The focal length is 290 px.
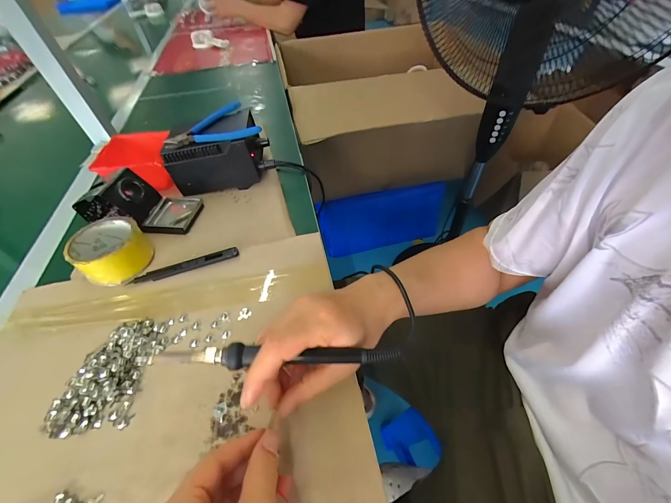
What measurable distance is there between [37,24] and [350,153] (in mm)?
856

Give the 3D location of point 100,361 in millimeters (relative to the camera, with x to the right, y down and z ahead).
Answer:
(-255, 119, 316)

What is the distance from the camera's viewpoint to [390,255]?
1431 mm

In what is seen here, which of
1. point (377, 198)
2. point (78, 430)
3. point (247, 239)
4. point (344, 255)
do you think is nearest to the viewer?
point (78, 430)

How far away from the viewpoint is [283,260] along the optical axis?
0.40m

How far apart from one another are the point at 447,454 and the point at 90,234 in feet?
1.85

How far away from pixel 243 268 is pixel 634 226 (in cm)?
39.0

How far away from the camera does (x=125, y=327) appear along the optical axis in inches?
13.50

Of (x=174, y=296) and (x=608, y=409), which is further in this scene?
(x=174, y=296)

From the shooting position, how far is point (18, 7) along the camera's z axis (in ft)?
1.53

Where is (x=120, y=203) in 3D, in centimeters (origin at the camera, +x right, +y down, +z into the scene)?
(-31.2, -6.9, 42.2)

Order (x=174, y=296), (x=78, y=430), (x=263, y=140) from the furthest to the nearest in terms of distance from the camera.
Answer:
(x=263, y=140) > (x=174, y=296) > (x=78, y=430)

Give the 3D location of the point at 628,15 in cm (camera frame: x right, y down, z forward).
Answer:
(40.4, -32.5, 40.0)

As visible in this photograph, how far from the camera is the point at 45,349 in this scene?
0.33m

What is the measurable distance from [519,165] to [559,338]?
1672 millimetres

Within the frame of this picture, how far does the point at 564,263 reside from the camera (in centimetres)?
29.0

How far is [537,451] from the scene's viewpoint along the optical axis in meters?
0.31

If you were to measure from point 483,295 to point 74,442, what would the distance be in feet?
1.54

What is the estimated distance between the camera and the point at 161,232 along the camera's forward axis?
444mm

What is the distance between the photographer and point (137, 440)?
271 mm

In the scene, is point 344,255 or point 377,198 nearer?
point 377,198

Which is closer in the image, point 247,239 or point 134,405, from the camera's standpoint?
point 134,405

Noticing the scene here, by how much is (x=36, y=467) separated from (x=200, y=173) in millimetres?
394
